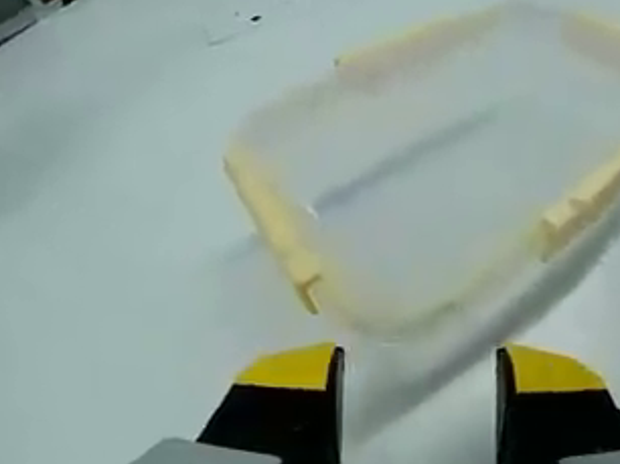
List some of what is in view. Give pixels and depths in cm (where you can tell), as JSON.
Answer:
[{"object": "clear plastic container", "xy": [458, 167]}, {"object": "round white table", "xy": [84, 238], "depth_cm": 25.1}]

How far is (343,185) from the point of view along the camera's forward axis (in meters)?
0.23

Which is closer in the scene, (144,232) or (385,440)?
(385,440)

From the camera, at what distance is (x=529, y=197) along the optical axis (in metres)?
0.19

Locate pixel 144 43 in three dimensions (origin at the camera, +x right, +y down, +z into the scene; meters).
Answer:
(-0.199, -0.197, 0.430)

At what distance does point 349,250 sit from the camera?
0.657ft

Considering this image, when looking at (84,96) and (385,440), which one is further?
(84,96)

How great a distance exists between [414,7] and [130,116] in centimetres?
27.0

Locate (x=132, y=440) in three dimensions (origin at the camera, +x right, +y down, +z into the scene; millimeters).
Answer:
(-84, 95, 165)

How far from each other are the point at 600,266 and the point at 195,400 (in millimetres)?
185

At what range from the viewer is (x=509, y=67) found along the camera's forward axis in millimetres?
257

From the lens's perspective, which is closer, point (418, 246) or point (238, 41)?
point (418, 246)

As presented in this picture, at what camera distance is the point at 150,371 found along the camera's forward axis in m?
0.18

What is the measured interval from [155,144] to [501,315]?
250 mm

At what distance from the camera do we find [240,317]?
192mm

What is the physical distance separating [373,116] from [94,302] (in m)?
0.20

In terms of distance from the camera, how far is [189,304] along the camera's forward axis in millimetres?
203

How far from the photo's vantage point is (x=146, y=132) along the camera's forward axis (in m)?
0.31
